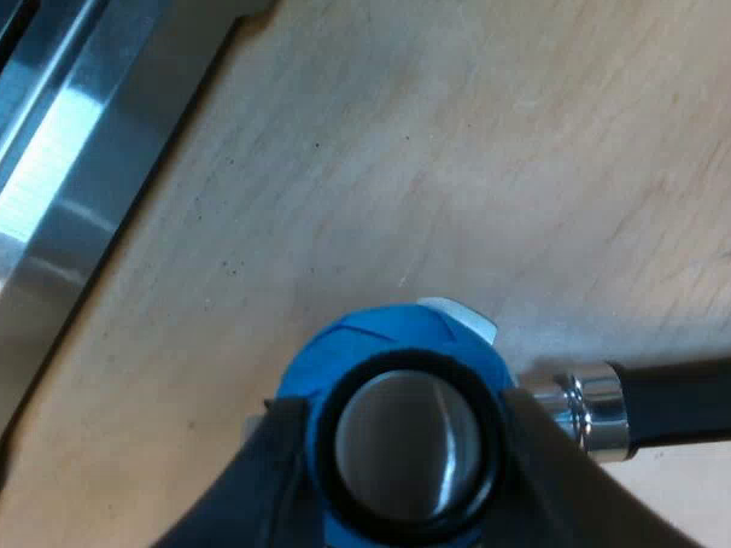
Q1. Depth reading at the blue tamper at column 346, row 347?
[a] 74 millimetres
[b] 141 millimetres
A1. b

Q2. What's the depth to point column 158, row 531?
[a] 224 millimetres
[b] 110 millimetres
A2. a

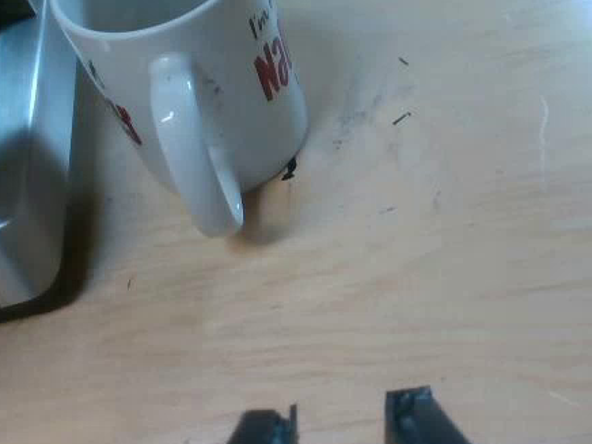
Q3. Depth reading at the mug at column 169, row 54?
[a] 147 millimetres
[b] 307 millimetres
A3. b

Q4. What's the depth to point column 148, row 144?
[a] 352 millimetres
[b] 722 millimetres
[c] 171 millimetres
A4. a

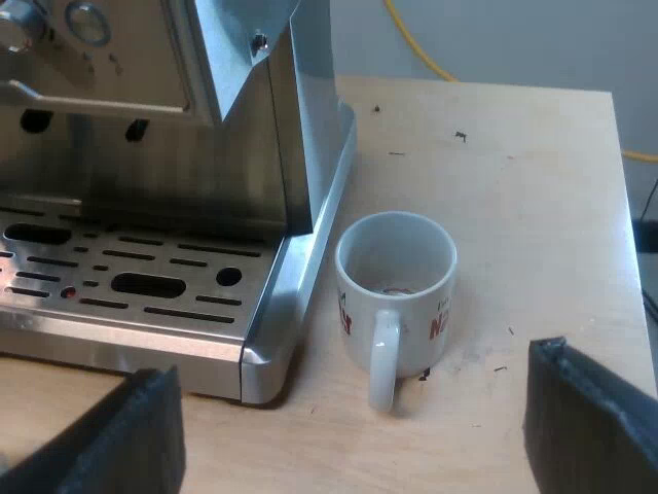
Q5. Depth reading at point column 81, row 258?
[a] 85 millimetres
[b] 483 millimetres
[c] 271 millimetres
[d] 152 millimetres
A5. b

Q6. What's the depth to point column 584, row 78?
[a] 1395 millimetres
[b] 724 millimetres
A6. a

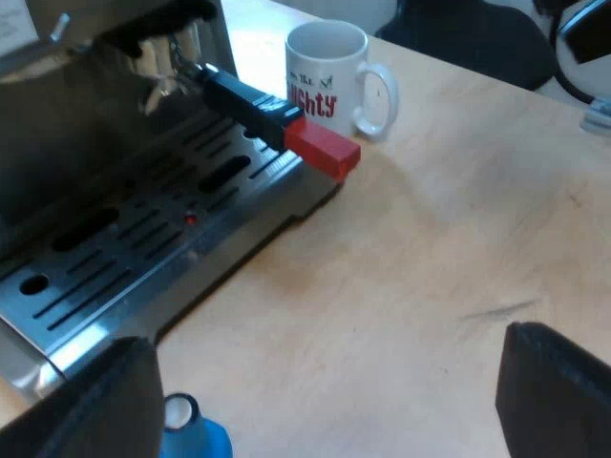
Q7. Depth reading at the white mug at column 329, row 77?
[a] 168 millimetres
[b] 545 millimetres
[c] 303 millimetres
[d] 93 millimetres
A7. b

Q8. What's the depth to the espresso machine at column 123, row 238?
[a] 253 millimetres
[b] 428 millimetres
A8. b

